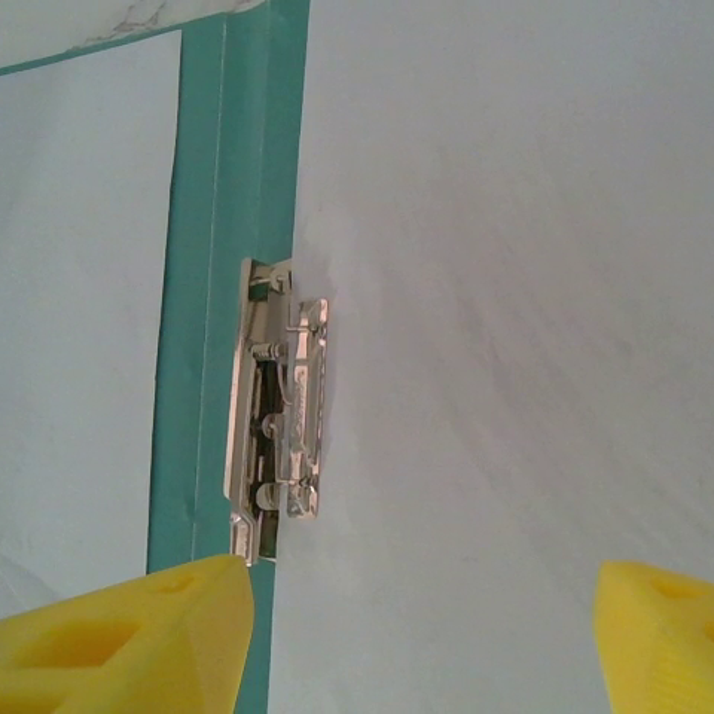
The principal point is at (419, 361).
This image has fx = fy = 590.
With axes x right, y down, z forward, give the vector in m that goes from the camera to the metal clip. [-0.047, 0.019, 0.193]
